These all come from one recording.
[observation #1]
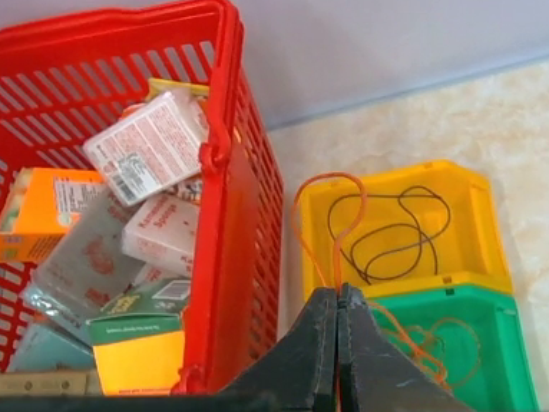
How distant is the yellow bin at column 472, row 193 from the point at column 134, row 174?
About 30.9 centimeters.
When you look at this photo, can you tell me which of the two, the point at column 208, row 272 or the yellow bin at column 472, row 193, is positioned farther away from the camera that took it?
The yellow bin at column 472, row 193.
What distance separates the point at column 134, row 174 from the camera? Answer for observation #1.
About 51.5 centimeters.
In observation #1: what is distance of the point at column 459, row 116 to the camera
About 60.4 centimeters.
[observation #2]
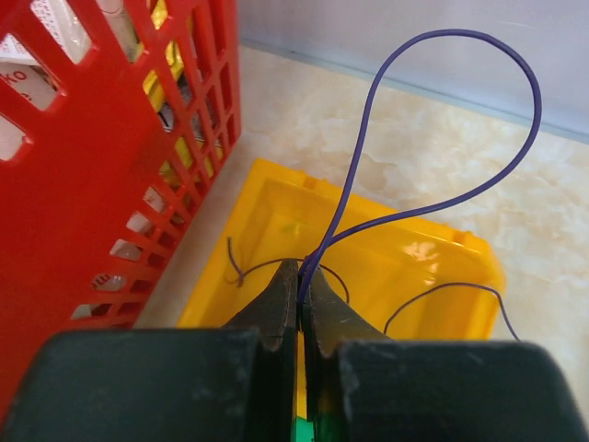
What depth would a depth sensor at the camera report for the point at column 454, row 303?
About 23.8 centimeters.
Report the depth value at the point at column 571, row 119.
About 29.3 centimeters.
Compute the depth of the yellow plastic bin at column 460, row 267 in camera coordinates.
About 22.1 centimeters.
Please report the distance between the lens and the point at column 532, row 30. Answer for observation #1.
About 58.3 centimeters.
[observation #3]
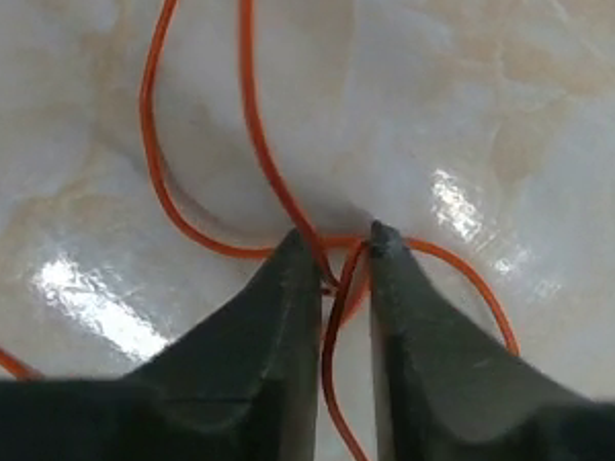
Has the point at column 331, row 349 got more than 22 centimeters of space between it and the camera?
No.
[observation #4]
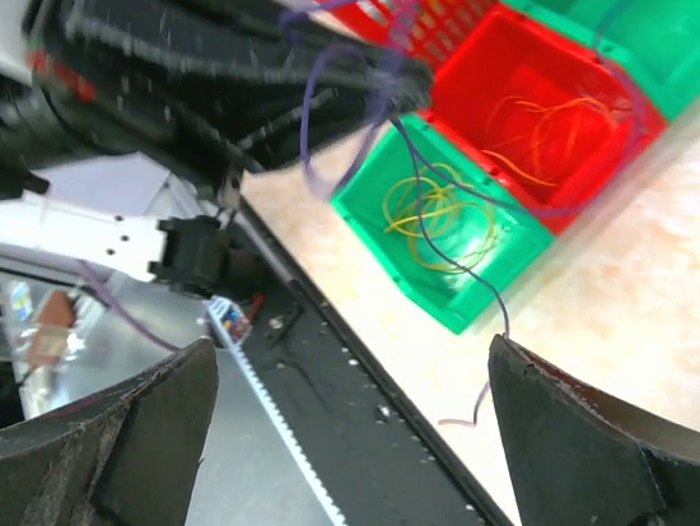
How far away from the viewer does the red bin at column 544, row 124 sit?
About 47.0 centimeters.
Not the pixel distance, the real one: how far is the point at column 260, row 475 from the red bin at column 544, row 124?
About 48.3 centimeters.
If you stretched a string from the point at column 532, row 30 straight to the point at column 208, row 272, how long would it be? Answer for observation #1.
About 46.1 centimeters.
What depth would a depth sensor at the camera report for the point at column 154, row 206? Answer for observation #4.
About 85.7 centimeters.
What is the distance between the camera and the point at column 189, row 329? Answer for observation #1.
About 32.5 centimeters.
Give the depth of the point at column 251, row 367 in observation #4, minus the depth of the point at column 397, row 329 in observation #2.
36.2 centimeters.
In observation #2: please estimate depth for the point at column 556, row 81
About 26.6 centimeters.
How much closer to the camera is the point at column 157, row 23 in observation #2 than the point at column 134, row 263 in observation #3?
3.1 centimeters.
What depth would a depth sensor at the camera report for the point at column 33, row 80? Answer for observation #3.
About 14.5 centimeters.
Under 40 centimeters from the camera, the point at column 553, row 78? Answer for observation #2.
Yes.
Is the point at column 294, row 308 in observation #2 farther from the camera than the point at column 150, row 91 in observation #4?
No.
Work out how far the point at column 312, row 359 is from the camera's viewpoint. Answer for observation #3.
About 13.3 centimeters.
